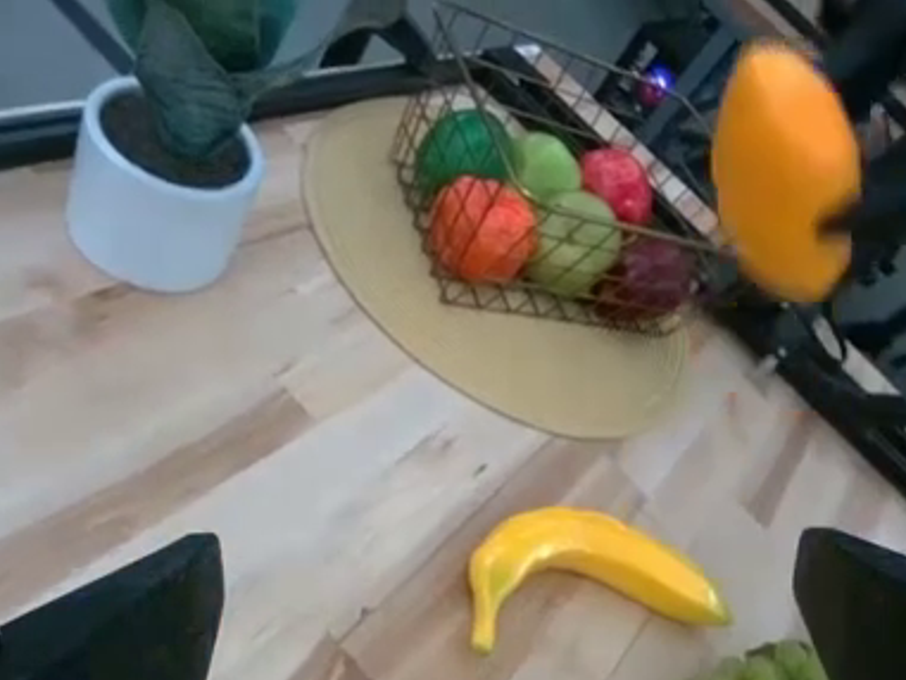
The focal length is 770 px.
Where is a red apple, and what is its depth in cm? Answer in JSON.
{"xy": [614, 177], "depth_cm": 64.5}
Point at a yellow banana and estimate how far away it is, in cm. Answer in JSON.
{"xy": [571, 540], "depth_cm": 44.3}
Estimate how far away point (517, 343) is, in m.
0.577
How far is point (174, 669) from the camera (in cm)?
9.1
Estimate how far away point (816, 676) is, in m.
0.441
